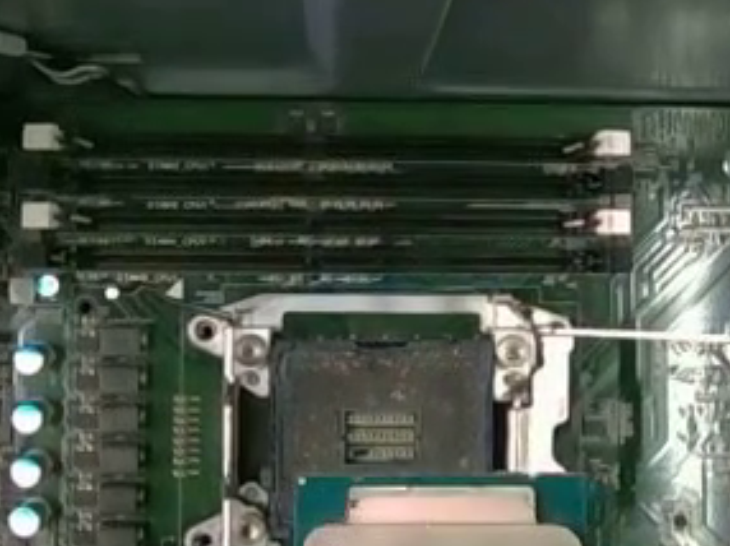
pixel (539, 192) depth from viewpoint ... 11 inches
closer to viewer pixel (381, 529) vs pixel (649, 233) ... pixel (381, 529)
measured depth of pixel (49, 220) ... 10 inches
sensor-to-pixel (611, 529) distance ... 11 inches
